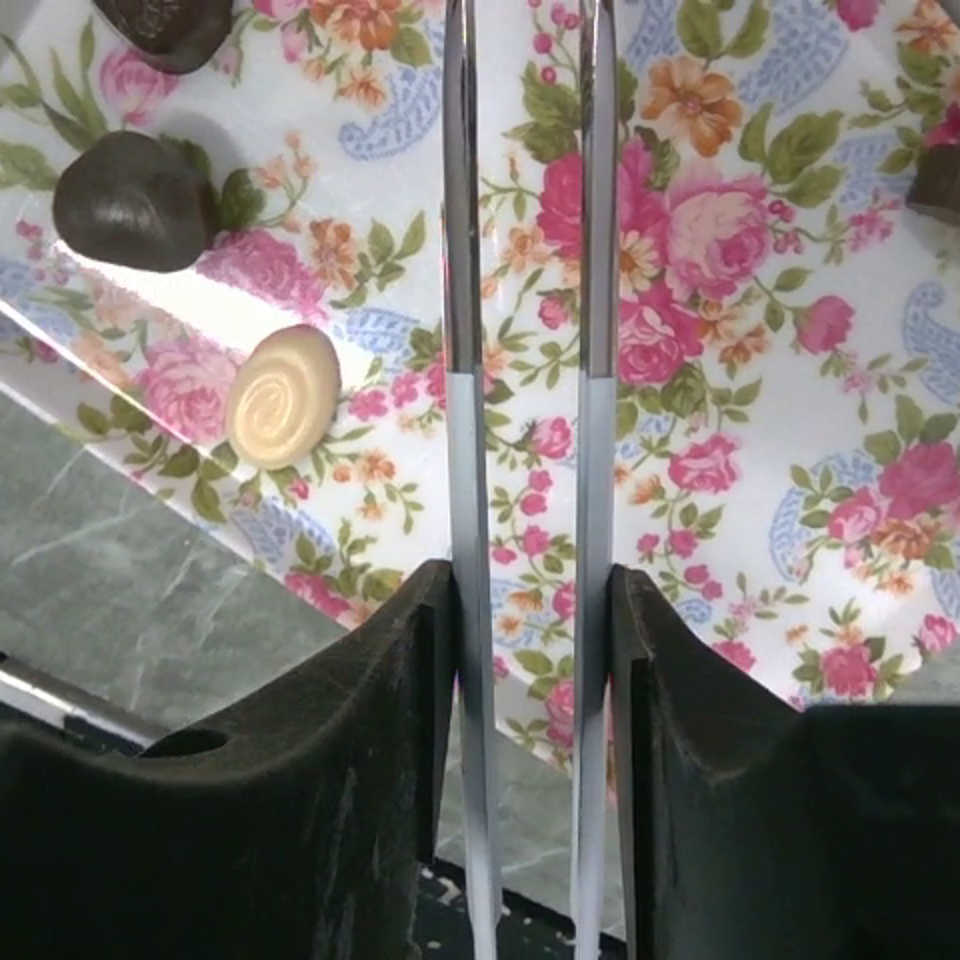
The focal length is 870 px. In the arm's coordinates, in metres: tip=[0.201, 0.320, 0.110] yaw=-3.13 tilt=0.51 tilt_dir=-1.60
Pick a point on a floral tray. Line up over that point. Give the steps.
Floral tray: at (915, 385)
Where the gripper would land: (546, 422)
Gap right in the picture ≈ 0.102 m
Gap up in the picture ≈ 0.009 m
Picture right, in the arm's axes = (cos(yaw), sin(yaw)) = (cos(-3.13), sin(-3.13)) = (-1.000, -0.012)
Picture up, in the arm's axes = (-sin(yaw), cos(yaw)) = (0.012, -1.000)
Move = gap right × picture right + gap up × picture up = 0.102 × (-1.000, -0.012) + 0.009 × (0.012, -1.000) = (-0.102, -0.010) m
Target = tip + move = (0.201, 0.320) + (-0.102, -0.010) = (0.099, 0.310) m
Length of the move = √((-0.102)² + (-0.010)²) = 0.102 m
Lined up already (within 0.02 m)? 0.102 ≥ 0.02, so no
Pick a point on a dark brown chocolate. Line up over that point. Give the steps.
Dark brown chocolate: at (137, 199)
Where the gripper would land: (546, 422)
Gap right in the picture ≈ -0.090 m
Gap up in the picture ≈ 0.060 m
Picture right, in the arm's axes = (cos(yaw), sin(yaw)) = (cos(-3.13), sin(-3.13)) = (-1.000, -0.012)
Picture up, in the arm's axes = (-sin(yaw), cos(yaw)) = (0.012, -1.000)
Move = gap right × picture right + gap up × picture up = -0.090 × (-1.000, -0.012) + 0.060 × (0.012, -1.000) = (0.091, -0.059) m
Target = tip + move = (0.201, 0.320) + (0.091, -0.059) = (0.292, 0.261) m
Length of the move = √(0.091² + (-0.059)²) = 0.108 m
Lined up already (within 0.02 m)? 0.108 ≥ 0.02, so no
